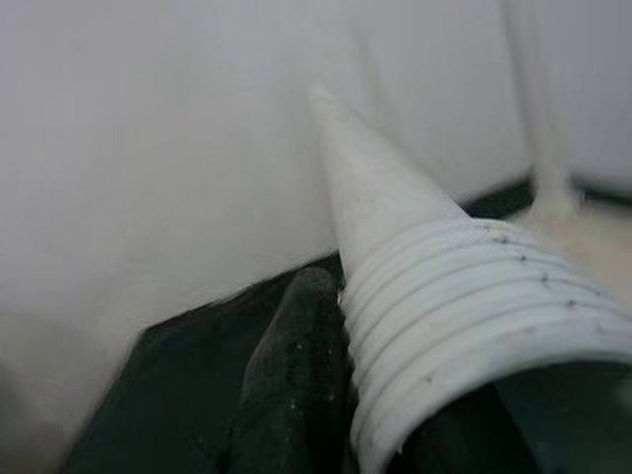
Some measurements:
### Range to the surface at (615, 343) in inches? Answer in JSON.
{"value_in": 2.7}

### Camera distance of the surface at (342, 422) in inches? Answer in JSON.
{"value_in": 2.8}

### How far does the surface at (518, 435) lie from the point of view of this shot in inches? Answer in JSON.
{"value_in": 2.6}

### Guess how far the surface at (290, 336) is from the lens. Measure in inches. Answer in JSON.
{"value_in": 2.7}

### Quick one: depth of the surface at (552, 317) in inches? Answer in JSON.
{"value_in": 2.7}

